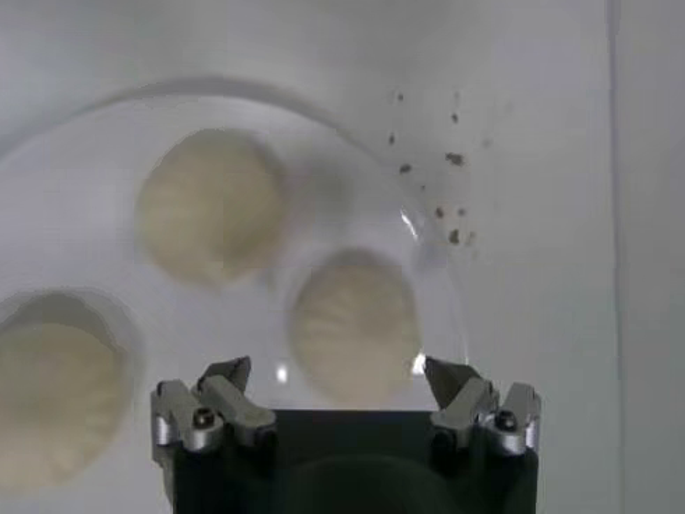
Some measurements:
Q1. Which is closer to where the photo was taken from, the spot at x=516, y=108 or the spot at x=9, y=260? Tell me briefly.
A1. The spot at x=9, y=260, by the look of it.

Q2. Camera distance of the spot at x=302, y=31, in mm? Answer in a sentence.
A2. It's 296 mm away.

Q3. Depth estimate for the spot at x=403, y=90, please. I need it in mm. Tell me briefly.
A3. Maybe 321 mm.

